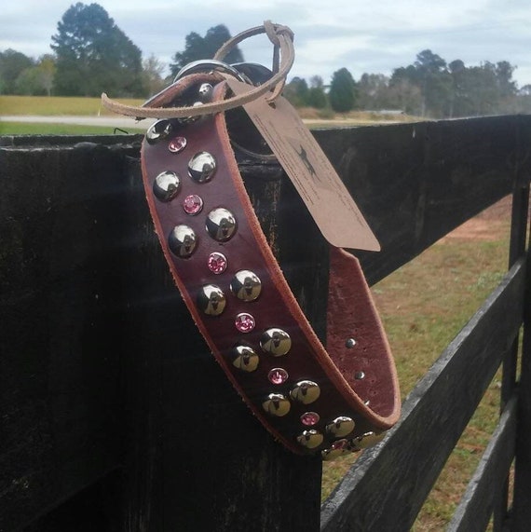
The estimated depth of the paper hang tag at [310, 172] from the camera is 490 mm.
Relative to the camera, the leather collar strap at [265, 300] sits at a depth of 445 mm.
The metal ring at [208, 68] and point [145, 287] are 106 mm apart.
The camera is separated from the metal ring at [208, 68] by 493 mm.
Point [280, 319] has a depth from the camera of 448 mm.
The photo places point [145, 287] at a depth of 461 mm.
The paper hang tag at [310, 172] and the leather collar strap at [265, 300] are 75 mm apart.
